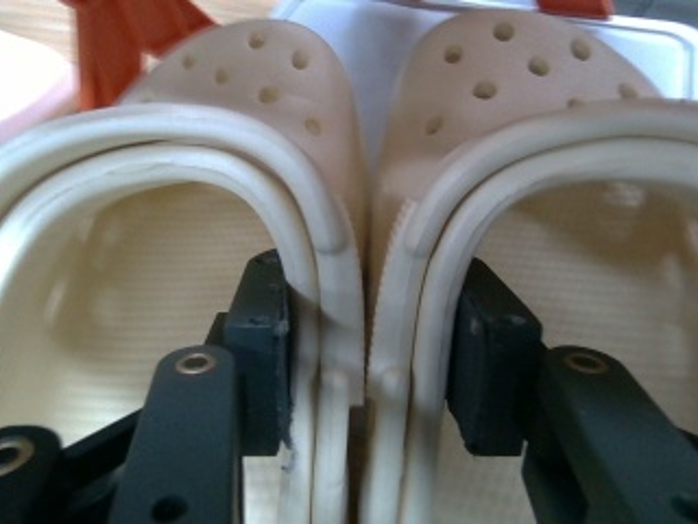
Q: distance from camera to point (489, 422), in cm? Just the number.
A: 7.7
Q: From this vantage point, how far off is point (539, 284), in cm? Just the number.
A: 14.2
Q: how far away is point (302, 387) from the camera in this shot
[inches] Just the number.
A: 3.4
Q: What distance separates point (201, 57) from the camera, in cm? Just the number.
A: 13.4
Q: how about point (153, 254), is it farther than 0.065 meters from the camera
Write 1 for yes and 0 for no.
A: 1
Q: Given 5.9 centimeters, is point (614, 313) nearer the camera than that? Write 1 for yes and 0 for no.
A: 0
